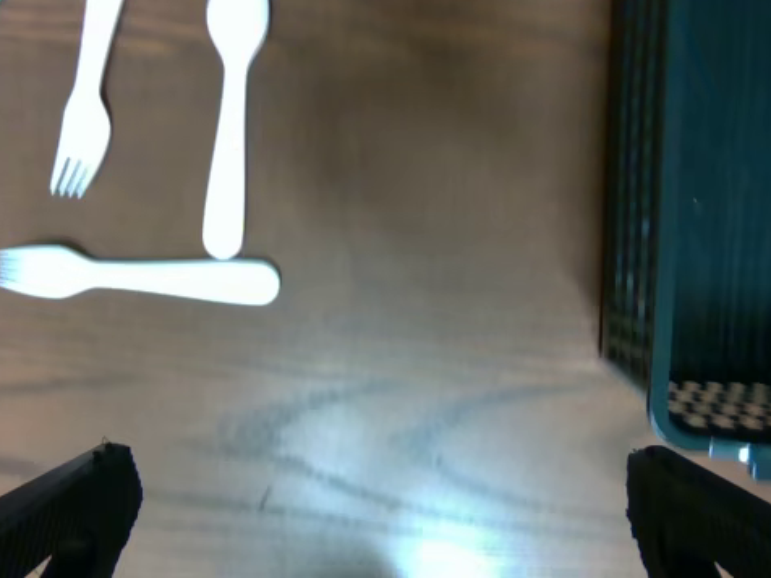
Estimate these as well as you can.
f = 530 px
Prompt: If I want the fingers aimed exactly at the white plastic fork at (85,122), how do I shift them without going forward, in inches?
Response: Left by 6.3 inches, then up by 1.1 inches

Prompt: how far r the fingers from the dark basket at (747,301)
(in inches)
Response: 11.2 inches

Prompt: Does reaching the white handle at (232,280) mean moving the hand left or right?
Response: Left

Prompt: By how much should the gripper move forward to bring its tips level with the white plastic fork at (85,122), in inches?
Response: 9.0 inches

Prompt: would 20 inches of forward travel leave the gripper short of the white handle at (232,280)
(Y/N)
Response: N

